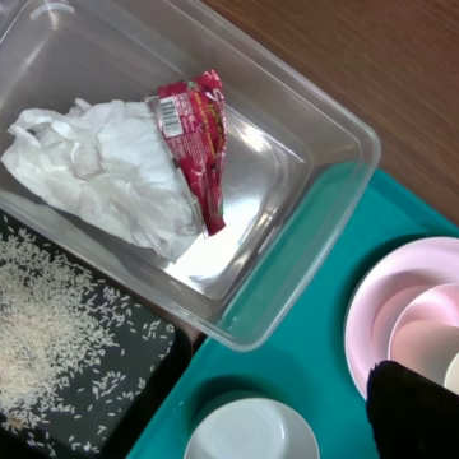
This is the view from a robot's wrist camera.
**To get the teal tray at (293, 370) over to the white napkin at (87, 157), would it have to go right or left in the image?
A. left
B. right**
A

**To place the white napkin at (87, 157) at the white bowl at (254, 429), which direction across the image would it travel, left or right?
A. left
B. right**
B

**Does the white napkin at (87, 157) span less than 81 mm in width?
A. No
B. Yes**
A

**To get the white napkin at (87, 157) onto the teal tray at (293, 370), is the required image direction down or up?
A. up
B. down**
B

